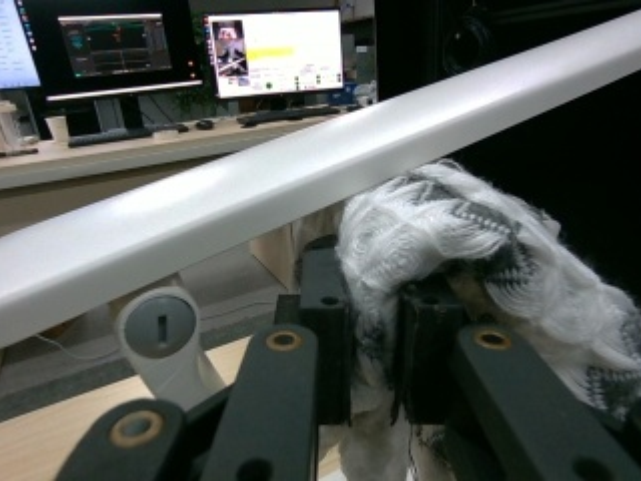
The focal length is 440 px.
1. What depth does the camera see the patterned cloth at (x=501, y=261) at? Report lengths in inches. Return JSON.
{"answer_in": 3.2}
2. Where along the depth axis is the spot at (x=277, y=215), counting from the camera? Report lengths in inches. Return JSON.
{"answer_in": 3.7}
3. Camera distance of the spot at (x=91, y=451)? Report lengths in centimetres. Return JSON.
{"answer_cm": 5.1}
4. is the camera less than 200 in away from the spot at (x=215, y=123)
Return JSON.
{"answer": true}
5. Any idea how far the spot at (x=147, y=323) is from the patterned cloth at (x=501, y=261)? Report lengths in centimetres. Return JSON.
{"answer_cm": 6.8}
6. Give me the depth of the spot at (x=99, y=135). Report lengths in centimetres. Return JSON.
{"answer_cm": 174.8}
